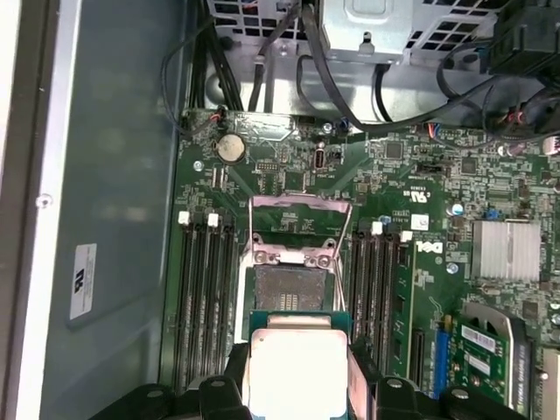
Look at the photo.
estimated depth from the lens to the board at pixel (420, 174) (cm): 26.4
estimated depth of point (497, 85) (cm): 26.3
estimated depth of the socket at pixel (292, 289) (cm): 25.2
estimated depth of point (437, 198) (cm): 26.3
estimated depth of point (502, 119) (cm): 26.3
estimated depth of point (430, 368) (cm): 25.6
